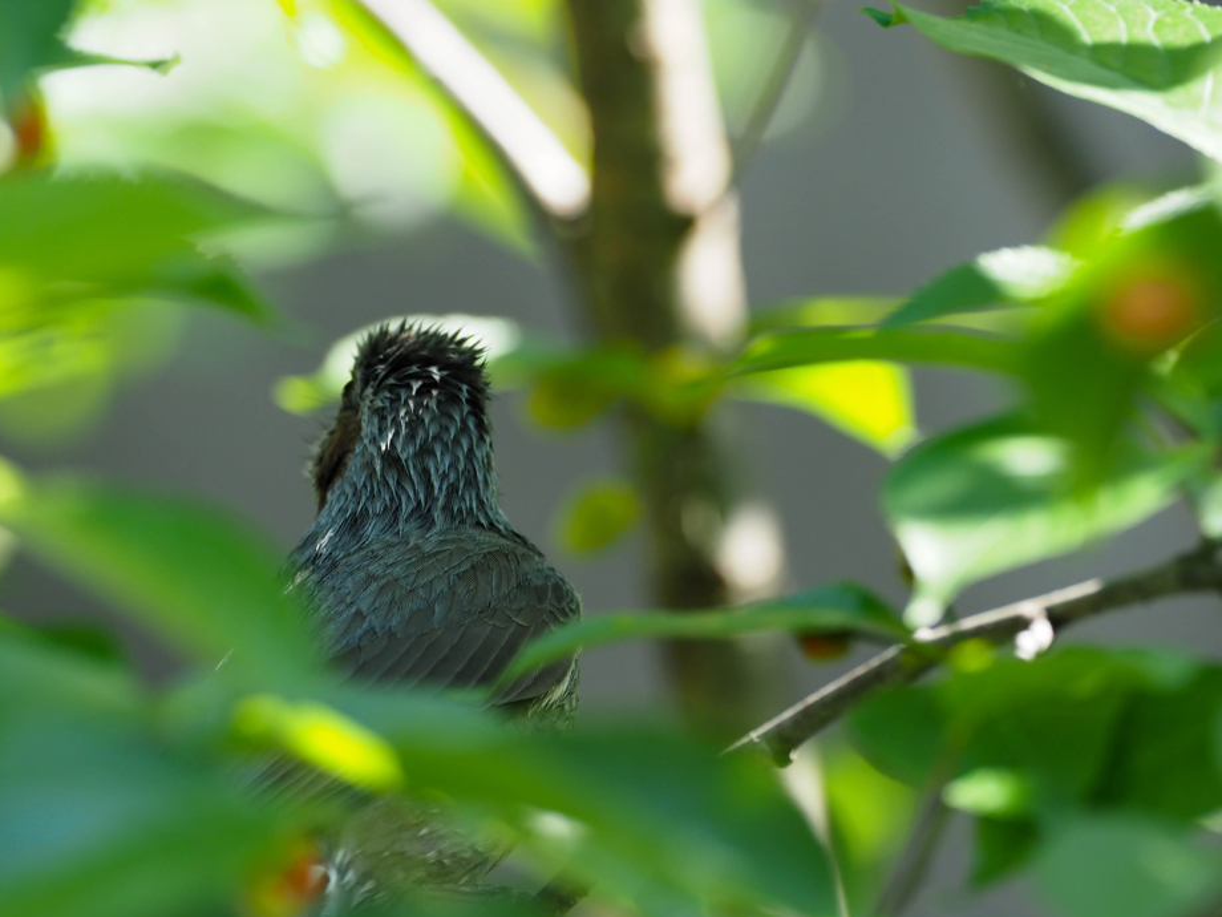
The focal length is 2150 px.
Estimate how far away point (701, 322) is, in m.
0.61
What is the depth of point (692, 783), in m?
0.28
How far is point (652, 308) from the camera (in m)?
0.61
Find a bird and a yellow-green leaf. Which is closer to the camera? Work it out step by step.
Bird: at (424, 578), depth ≈ 58.1 cm
Yellow-green leaf: at (845, 399), depth ≈ 48.3 cm
Compare the depths: 48.3 < 58.1
Answer: yellow-green leaf
